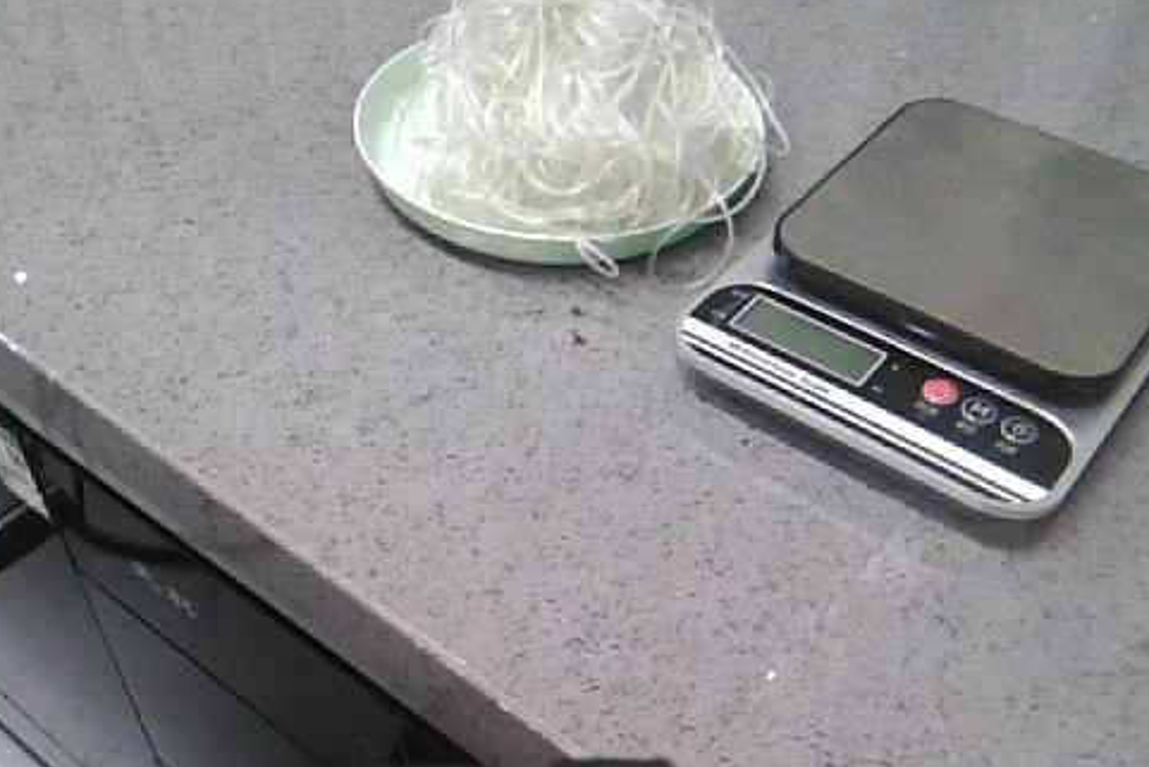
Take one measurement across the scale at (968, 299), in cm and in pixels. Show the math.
Physical size ~ 14.1 cm
Edges: (794, 206), (1142, 380)
Size in pixels = sqrt((1142 - 794)**2 + (380 - 206)**2) = 389 px
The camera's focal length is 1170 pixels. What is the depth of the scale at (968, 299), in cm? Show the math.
Distance = focal length * physical size / size in pixels = 1170 * 14.1 / 389 = 42.4 cm
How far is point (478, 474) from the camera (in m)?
0.417
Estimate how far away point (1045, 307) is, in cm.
42.5
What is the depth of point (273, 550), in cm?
40.4
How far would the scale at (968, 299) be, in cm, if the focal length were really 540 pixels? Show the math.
Distance = focal length * physical size / size in pixels = 540 * 14.1 / 389 = 19.6 cm
